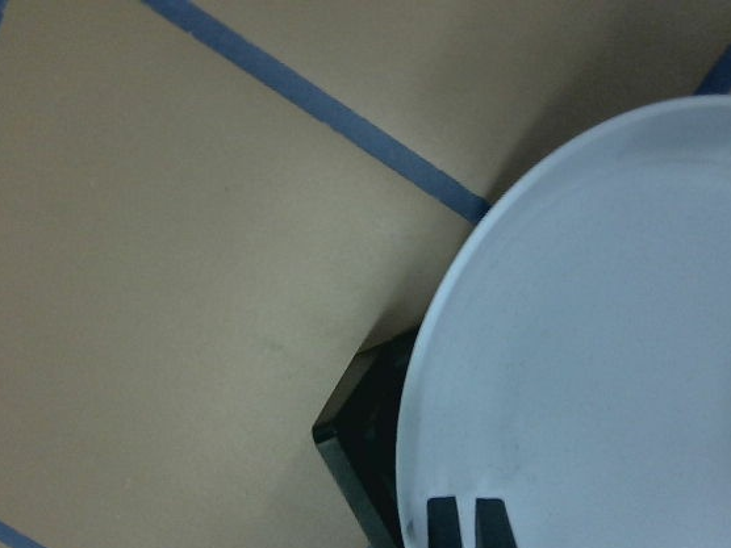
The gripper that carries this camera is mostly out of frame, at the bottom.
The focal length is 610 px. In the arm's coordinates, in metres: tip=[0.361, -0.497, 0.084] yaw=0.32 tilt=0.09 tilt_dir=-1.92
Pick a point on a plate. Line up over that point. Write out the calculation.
Plate: pixel (622, 367)
Spot straight below the gripper: (464, 497)
Error right in the picture: about 0.051 m
Error up in the picture: about 0.034 m
Picture right, in the arm's axes = (cos(yaw), sin(yaw)) = (cos(0.32), sin(0.32)) = (0.949, 0.315)
Picture up, in the arm's axes = (-sin(yaw), cos(yaw)) = (-0.315, 0.949)
Move = error right * picture right + error up * picture up = 0.051 * (0.949, 0.315) + 0.034 * (-0.315, 0.949) = (0.038, 0.048) m
New position = tip + move = (0.361, -0.497) + (0.038, 0.048) = (0.399, -0.449) m
Length of the move = sqrt(0.038^2 + 0.048^2) = 0.061 m
Lined up to begin with (within 0.02 m)? 0.061 >= 0.02, so no
